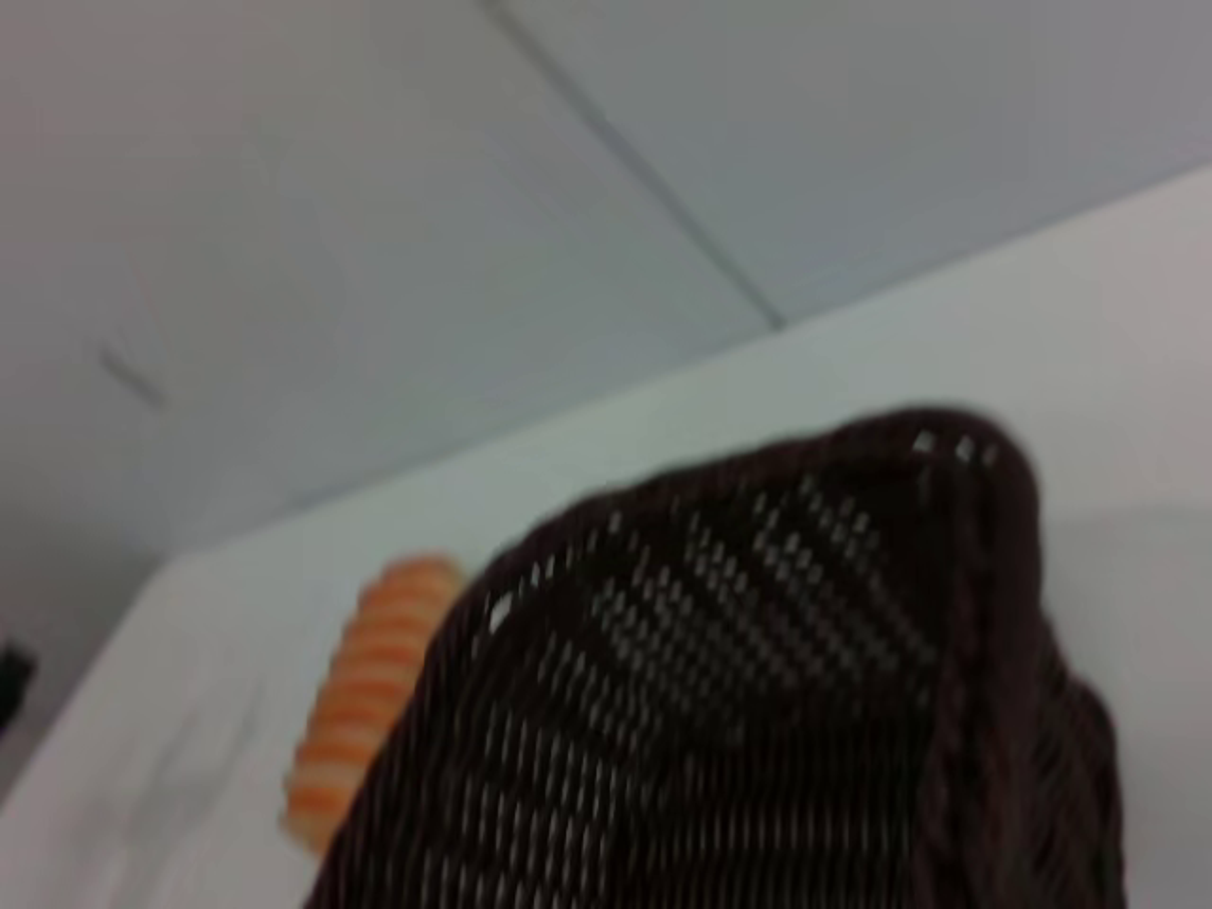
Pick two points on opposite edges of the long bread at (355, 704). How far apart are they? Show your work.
Physical span ~ 14.0 cm
Edges: (292, 833), (430, 553)
Span in pixels = sqrt((430 - 292)**2 + (833 - 553)**2) = 312 px
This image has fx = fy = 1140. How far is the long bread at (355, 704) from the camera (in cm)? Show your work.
Depth = focal length * physical span / span in pixels = 1140 * 14.0 / 312 = 51.2 cm
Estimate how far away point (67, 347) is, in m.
0.653
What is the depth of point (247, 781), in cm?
59.5
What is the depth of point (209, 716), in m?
0.674
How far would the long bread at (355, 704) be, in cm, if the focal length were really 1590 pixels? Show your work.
Depth = focal length * physical span / span in pixels = 1590 * 14.0 / 312 = 71.3 cm
